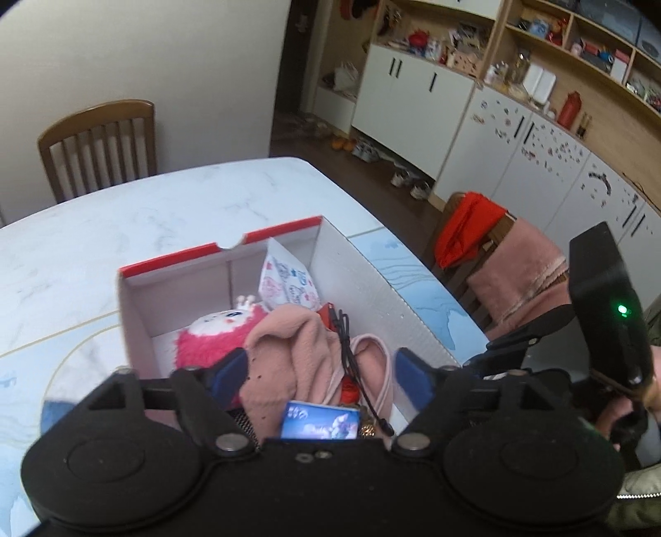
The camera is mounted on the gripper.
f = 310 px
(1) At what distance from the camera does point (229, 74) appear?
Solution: 0.930 metres
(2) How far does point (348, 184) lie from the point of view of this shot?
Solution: 2.017 metres
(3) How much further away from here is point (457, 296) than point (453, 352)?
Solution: 0.383 metres
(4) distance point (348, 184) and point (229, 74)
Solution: 1.208 metres
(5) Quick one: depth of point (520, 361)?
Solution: 0.174 metres
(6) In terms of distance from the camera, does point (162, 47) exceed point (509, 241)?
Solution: yes
